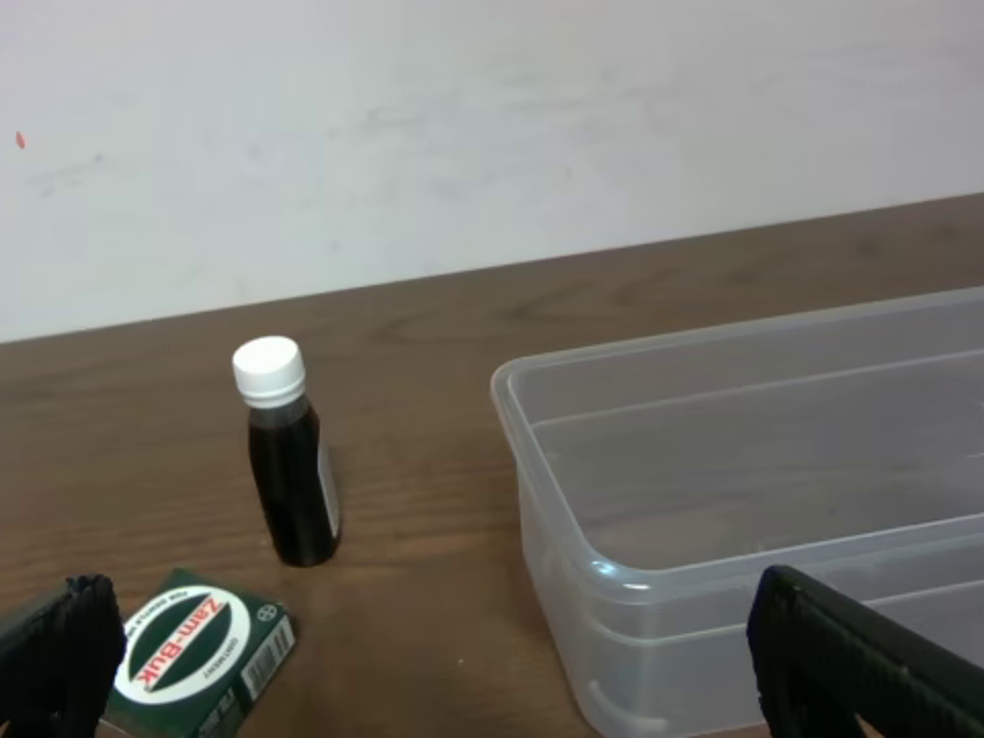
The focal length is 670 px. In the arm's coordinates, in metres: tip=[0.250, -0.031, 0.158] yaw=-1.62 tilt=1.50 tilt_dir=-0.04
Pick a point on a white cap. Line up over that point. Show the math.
White cap: pixel (269, 372)
Going straight down, the gripper lands: below the picture
Offset right in the picture ≈ -0.070 m
Offset up in the picture ≈ 0.189 m
Picture right, in the arm's axes = (cos(yaw), sin(yaw)) = (cos(-1.62), sin(-1.62)) = (-0.049, -0.999)
Picture up, in the arm's axes = (-sin(yaw), cos(yaw)) = (0.999, -0.049)
Move = offset right · picture right + offset up · picture up = -0.070 · (-0.049, -0.999) + 0.189 · (0.999, -0.049) = (0.192, 0.061) m
Goal = tip + move = (0.250, -0.031) + (0.192, 0.061) = (0.442, 0.030) m
Distance to move = √(0.192² + 0.061²) = 0.201 m
Lined up already (within 0.02 m)? 0.201 ≥ 0.02, so no
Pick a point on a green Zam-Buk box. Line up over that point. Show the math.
Green Zam-Buk box: pixel (195, 650)
Going straight down, the gripper lands: below the picture
Offset right in the picture ≈ -0.104 m
Offset up in the picture ≈ 0.113 m
Picture right, in the arm's axes = (cos(yaw), sin(yaw)) = (cos(-1.62), sin(-1.62)) = (-0.049, -0.999)
Picture up, in the arm's axes = (-sin(yaw), cos(yaw)) = (0.999, -0.049)
Move = offset right · picture right + offset up · picture up = -0.104 · (-0.049, -0.999) + 0.113 · (0.999, -0.049) = (0.118, 0.098) m
Goal = tip + move = (0.250, -0.031) + (0.118, 0.098) = (0.368, 0.067) m
Distance to move = √(0.118² + 0.098²) = 0.153 m
Lined up already (within 0.02 m)? 0.153 ≥ 0.02, so no
